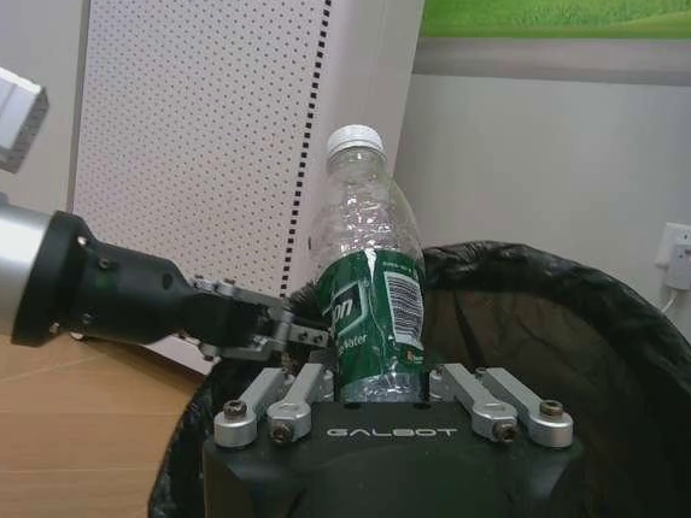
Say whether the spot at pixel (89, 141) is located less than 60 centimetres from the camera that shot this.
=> no
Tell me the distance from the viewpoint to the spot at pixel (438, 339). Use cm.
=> 29.1
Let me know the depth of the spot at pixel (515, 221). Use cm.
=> 103.7
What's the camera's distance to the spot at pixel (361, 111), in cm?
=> 73.3
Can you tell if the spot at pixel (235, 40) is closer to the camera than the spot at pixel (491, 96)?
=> yes
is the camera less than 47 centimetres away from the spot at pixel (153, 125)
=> no
